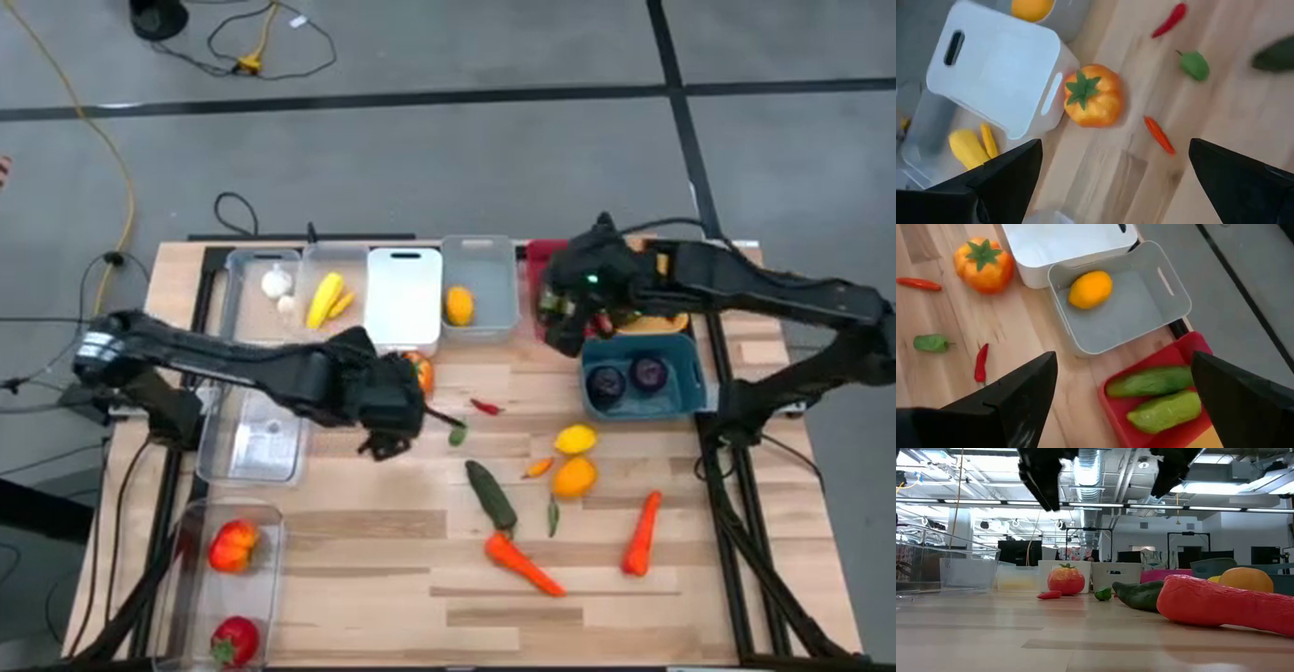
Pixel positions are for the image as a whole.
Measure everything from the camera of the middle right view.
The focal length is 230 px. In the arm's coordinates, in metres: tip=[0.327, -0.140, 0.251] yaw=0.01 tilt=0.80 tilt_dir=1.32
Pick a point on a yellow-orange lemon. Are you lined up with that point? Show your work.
Yellow-orange lemon: at (1089, 289)
Where the gripper would land if it went straight down: (1066, 401)
Offset right in the picture ≈ 0.018 m
Offset up in the picture ≈ 0.160 m
Picture right, in the arm's axes = (cos(yaw), sin(yaw)) = (cos(0.01), sin(0.01)) = (1.000, 0.010)
Picture up, in the arm's axes = (-sin(yaw), cos(yaw)) = (-0.010, 1.000)
Move = offset right × picture right + offset up × picture up = 0.018 × (1.000, 0.010) + 0.160 × (-0.010, 1.000) = (0.016, 0.160) m
New position = tip + move = (0.327, -0.140) + (0.016, 0.160) = (0.343, 0.020) m
Length of the move = √(0.016² + 0.160²) = 0.161 m
Lined up (within 0.02 m)? 0.161 ≥ 0.02, so no
